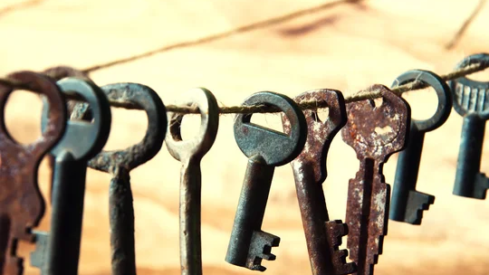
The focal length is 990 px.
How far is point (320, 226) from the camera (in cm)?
32.3
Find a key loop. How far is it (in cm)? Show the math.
Pixel: (150, 134)
Endpoints: (121, 166), (143, 85)
Apparent size = sqrt((143 - 121)^2 + (166 - 85)^2) = 84 px
Actual size ≈ 2.4 cm
Distance from the camera = focal length * actual size / apparent size = 990 * 2.4 / 84 = 28.3 cm
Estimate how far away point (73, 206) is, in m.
0.269
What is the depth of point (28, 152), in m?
0.266
